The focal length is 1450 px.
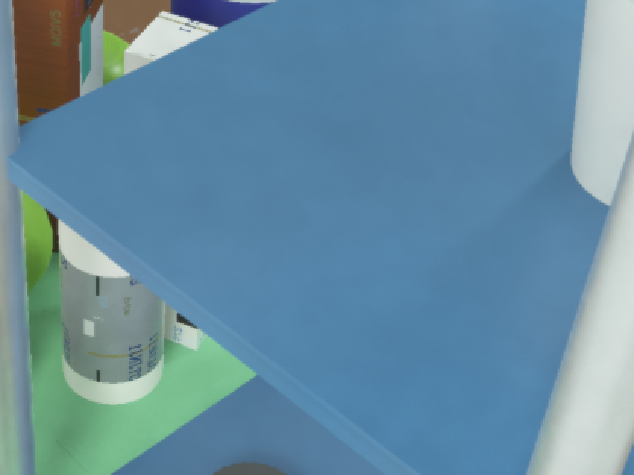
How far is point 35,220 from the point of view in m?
0.729

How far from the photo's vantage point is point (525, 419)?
1.371 ft

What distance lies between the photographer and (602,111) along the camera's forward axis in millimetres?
474

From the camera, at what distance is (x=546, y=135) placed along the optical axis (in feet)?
1.710
